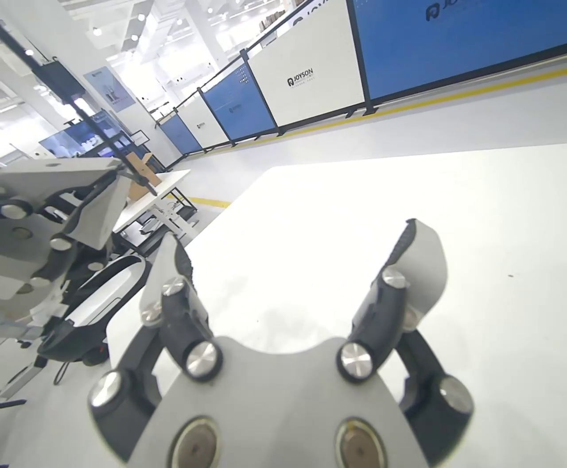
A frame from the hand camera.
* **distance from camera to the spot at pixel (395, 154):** 5.0 feet.
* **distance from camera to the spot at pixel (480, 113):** 4.7 feet.
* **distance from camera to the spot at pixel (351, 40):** 6.1 feet.
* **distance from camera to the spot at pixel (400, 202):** 1.0 feet.
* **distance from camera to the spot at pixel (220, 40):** 16.3 feet.
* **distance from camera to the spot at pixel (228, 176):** 9.0 feet.
